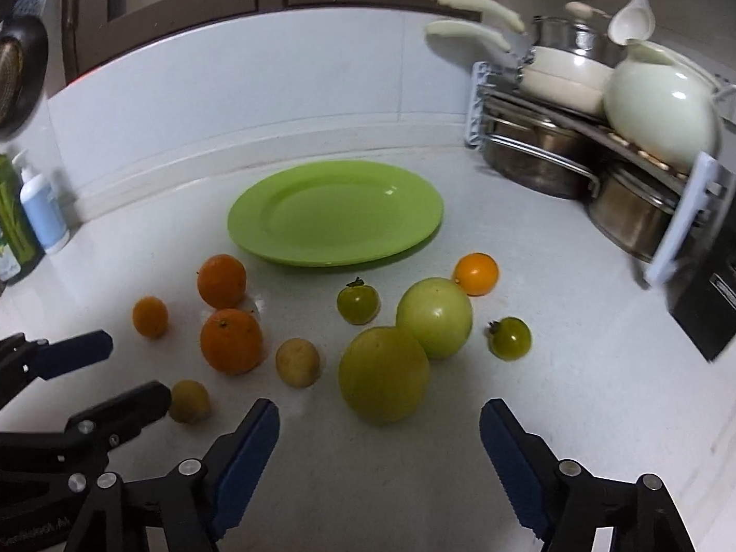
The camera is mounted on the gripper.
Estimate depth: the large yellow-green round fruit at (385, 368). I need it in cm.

15.2

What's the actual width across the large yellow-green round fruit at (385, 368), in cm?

4.8

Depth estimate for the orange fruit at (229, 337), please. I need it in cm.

17.5

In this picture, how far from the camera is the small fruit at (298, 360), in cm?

17.8

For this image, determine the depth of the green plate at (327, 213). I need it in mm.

324

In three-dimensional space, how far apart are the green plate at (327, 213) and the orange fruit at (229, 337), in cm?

19.4

